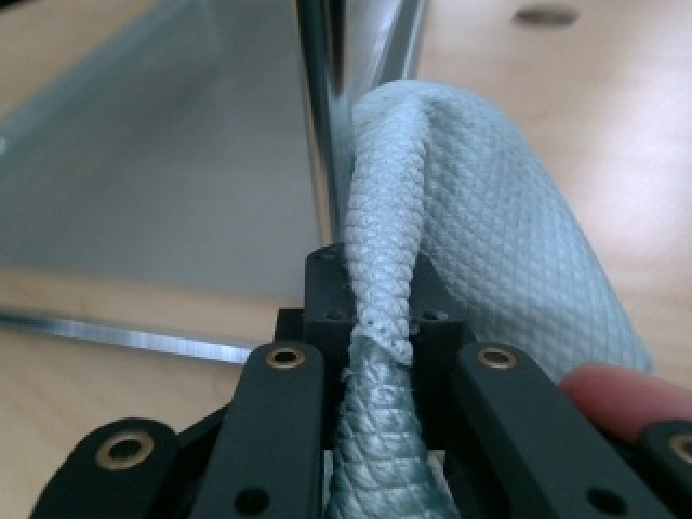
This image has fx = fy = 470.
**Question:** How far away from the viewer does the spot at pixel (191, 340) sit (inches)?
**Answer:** Depth: 7.3 inches.

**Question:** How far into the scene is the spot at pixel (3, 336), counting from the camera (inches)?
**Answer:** Depth: 7.5 inches.

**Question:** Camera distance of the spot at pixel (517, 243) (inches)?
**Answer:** Looks like 4.6 inches.

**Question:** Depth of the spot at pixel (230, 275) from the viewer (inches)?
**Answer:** About 8.3 inches from the camera.

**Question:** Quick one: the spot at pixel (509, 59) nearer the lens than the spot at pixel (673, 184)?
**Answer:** No

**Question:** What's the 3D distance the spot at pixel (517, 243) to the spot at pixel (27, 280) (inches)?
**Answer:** Roughly 8.5 inches.

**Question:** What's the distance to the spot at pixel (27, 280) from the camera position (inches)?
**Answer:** I'd say 8.4 inches.

